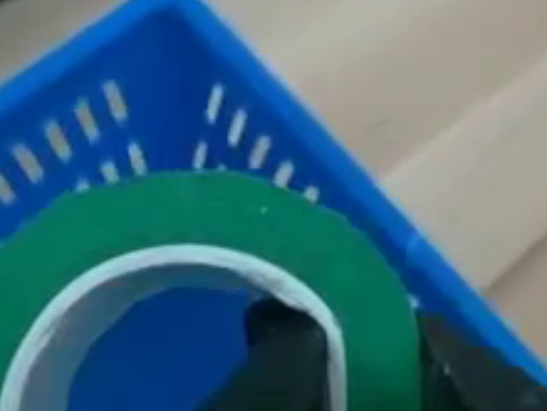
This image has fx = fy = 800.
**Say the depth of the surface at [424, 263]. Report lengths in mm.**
139 mm

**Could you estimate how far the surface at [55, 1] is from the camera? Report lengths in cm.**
21.0 cm

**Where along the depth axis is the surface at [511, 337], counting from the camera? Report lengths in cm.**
13.7 cm

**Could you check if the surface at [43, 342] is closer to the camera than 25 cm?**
yes

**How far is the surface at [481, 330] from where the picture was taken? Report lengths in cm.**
13.7 cm

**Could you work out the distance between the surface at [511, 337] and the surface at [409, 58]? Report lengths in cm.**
10.0 cm

